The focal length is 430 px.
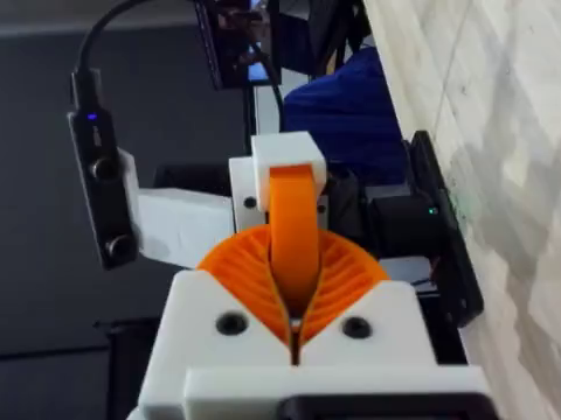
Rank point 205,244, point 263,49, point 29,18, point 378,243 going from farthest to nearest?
point 29,18, point 263,49, point 378,243, point 205,244

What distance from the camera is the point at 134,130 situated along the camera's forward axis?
2.764 m

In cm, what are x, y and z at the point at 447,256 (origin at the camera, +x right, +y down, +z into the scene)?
(15.5, 4.3, 39.8)

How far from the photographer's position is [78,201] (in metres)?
2.225

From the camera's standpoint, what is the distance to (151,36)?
304.5cm

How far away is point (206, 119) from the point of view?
2.770 m

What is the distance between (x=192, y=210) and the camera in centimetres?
30.8

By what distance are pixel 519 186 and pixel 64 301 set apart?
218.9cm

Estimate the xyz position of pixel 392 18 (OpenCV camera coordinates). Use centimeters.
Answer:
(14.3, -24.8, 54.5)

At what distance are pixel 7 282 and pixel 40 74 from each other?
4.043 feet

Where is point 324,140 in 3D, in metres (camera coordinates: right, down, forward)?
(0.161, -0.256, 1.568)

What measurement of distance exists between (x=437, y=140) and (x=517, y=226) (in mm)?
153

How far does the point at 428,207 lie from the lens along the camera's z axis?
1.331 ft

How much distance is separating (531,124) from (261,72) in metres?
2.040

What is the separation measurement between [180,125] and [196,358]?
9.090 feet

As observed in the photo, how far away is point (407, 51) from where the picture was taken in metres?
0.499

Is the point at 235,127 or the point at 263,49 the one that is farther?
the point at 235,127

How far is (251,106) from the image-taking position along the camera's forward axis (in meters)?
2.789

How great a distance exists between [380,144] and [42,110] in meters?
1.942

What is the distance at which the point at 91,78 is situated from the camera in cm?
30.4

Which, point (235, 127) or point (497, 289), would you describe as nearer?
point (497, 289)

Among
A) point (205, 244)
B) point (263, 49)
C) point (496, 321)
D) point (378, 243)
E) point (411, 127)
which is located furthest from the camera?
point (263, 49)

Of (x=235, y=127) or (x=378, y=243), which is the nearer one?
(x=378, y=243)
